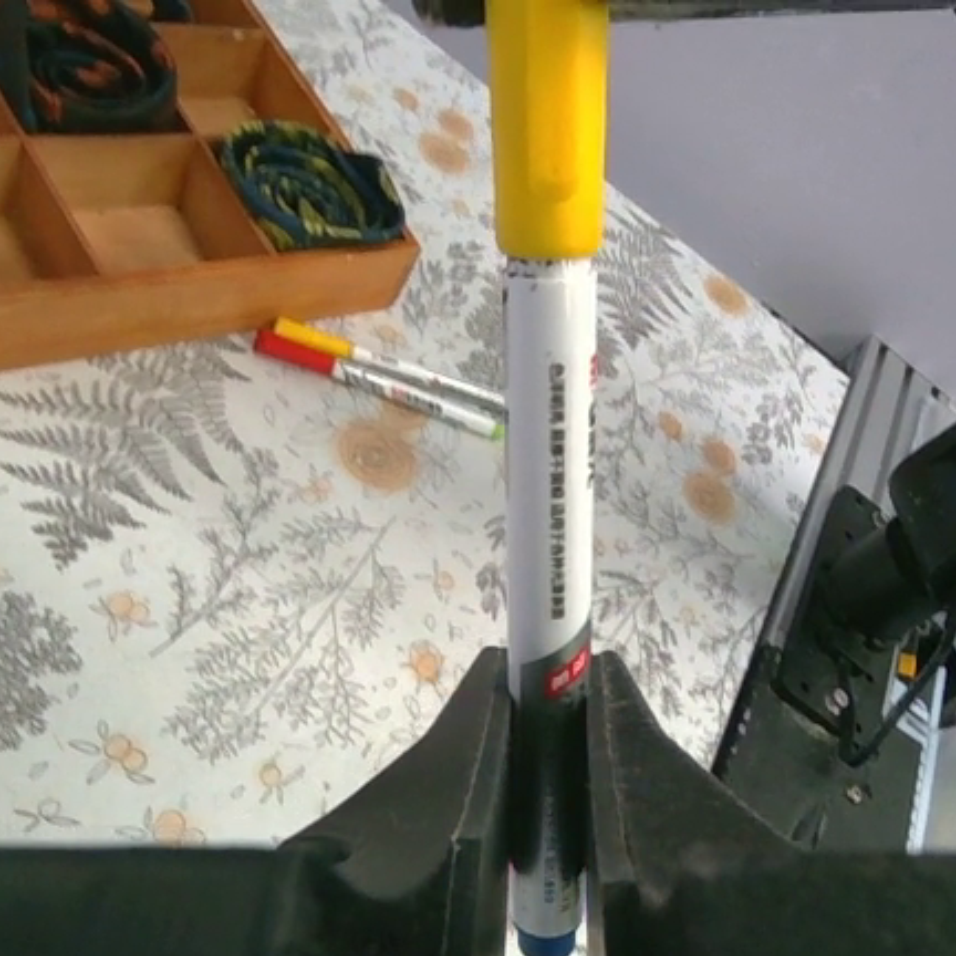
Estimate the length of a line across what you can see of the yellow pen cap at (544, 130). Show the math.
Real size ≈ 1.0 cm
Edge pixels: (492, 130), (605, 130)
Size in pixels = 605 - 492 = 113 px
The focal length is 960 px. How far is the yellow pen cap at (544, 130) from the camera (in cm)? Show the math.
Depth = focal length · real size / size in pixels = 960 · 1.0 / 113 = 8.5 cm
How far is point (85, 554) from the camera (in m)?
0.394
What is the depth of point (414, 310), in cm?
56.8
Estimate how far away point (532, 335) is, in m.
0.095
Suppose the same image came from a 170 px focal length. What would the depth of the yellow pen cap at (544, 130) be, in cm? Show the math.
Depth = focal length · real size / size in pixels = 170 · 1.0 / 113 = 1.5 cm
